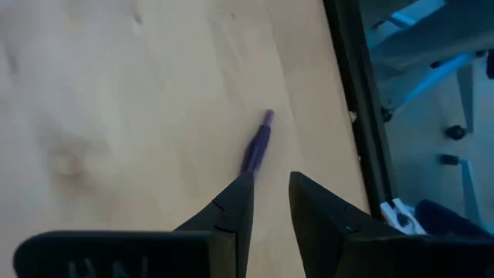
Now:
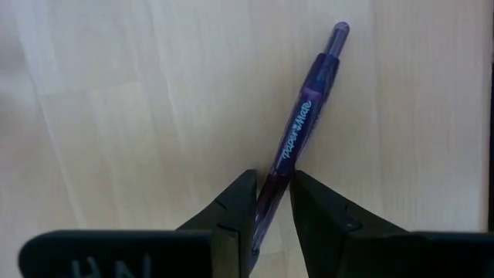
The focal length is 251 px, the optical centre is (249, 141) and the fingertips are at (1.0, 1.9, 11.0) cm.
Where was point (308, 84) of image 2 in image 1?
[254, 141]
